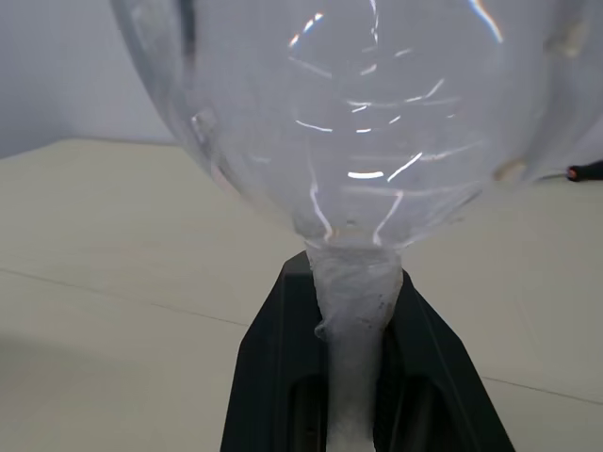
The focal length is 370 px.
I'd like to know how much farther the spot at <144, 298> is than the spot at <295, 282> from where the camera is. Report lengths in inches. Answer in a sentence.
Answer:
Taking the spot at <295, 282> as the reference, the spot at <144, 298> is farther away by 8.9 in.
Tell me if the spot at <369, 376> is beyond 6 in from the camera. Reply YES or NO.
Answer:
NO.
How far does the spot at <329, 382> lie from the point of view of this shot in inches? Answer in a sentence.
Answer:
In this image, the depth of the spot at <329, 382> is roughly 2.4 in.
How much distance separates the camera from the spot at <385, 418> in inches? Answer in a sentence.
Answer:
Seen from the camera, the spot at <385, 418> lies at a depth of 2.5 in.
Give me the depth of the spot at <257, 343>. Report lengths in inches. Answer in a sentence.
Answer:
Measured from the camera, the spot at <257, 343> is 2.5 in away.
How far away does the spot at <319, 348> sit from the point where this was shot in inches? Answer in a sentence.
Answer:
The spot at <319, 348> lies at roughly 2.4 in from the camera.
